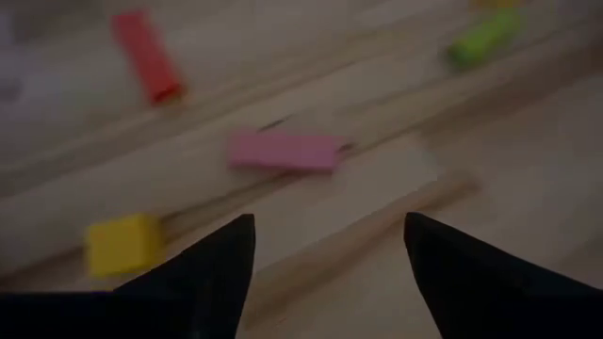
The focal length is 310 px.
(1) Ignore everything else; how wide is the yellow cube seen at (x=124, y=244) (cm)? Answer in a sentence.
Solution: To grasp the yellow cube seen at (x=124, y=244), the gripper must open about 3.2 centimetres.
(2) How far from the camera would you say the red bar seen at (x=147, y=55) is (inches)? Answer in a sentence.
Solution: The estimated depth of the red bar seen at (x=147, y=55) from the camera is 8.8 inches.
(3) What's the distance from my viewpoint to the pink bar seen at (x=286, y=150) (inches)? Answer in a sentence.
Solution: From where the picture was taken, the pink bar seen at (x=286, y=150) is about 8.4 inches away.
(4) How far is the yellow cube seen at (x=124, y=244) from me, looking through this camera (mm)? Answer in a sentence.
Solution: The yellow cube seen at (x=124, y=244) lies at roughly 172 millimetres from the camera.
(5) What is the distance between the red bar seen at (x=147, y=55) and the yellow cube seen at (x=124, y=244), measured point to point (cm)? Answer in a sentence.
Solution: Between the red bar seen at (x=147, y=55) and the yellow cube seen at (x=124, y=244), the distance is 13.8 centimetres.
